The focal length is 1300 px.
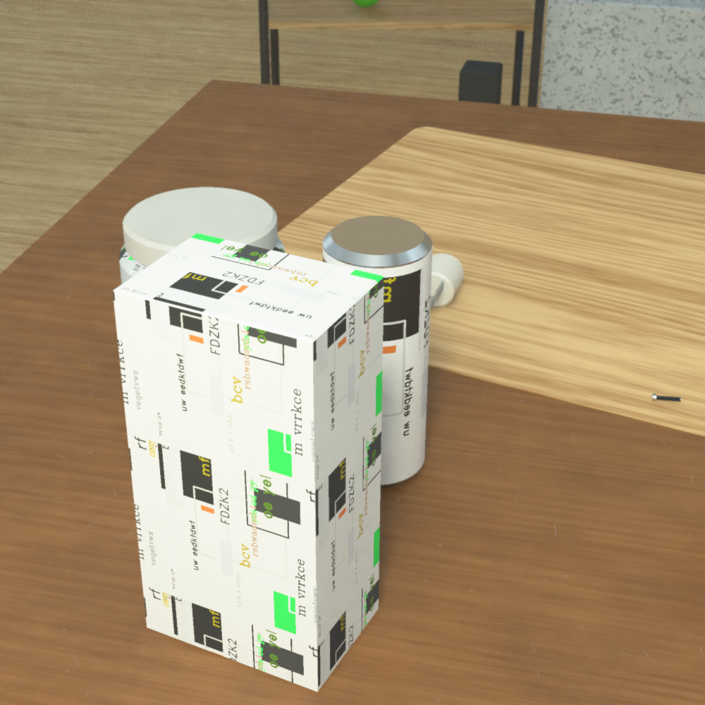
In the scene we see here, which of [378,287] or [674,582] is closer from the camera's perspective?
[378,287]

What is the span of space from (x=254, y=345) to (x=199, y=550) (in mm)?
111

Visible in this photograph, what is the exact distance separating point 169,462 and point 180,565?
53 millimetres

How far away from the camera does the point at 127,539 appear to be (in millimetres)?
635

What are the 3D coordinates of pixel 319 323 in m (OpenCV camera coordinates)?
(-0.012, -0.011, 0.471)

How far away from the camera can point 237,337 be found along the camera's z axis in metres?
0.476

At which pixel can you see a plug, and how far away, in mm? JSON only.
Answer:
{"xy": [445, 279], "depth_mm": 828}

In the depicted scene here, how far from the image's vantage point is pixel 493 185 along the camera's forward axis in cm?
101.9

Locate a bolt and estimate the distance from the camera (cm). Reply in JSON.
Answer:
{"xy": [665, 398], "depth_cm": 74.2}

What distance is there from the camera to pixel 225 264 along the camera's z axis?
513mm

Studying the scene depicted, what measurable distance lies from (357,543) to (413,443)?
0.124 m

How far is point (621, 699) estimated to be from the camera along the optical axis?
543 millimetres

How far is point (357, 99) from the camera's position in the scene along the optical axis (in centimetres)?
119.4

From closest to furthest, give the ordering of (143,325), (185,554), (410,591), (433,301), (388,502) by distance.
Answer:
1. (143,325)
2. (185,554)
3. (410,591)
4. (388,502)
5. (433,301)

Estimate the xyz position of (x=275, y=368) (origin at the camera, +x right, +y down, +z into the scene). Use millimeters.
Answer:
(-28, 6, 474)

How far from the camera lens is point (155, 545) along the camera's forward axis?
1.807ft

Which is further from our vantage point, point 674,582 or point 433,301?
point 433,301

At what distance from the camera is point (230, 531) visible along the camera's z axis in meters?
0.525

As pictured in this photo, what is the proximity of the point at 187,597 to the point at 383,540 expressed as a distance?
0.117 metres
